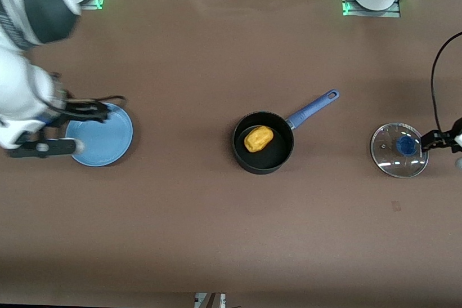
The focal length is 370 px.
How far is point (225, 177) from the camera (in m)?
1.067
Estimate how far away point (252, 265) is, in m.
0.991
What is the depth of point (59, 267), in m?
0.986
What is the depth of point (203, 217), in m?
1.030
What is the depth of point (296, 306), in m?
0.956
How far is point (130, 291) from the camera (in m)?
0.968
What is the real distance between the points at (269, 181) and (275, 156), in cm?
7.7
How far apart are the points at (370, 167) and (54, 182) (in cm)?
92.0
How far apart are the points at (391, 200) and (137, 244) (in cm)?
72.6
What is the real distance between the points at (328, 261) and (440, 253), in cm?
30.8
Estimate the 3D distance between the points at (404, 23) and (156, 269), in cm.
110.7
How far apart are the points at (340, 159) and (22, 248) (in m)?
0.930
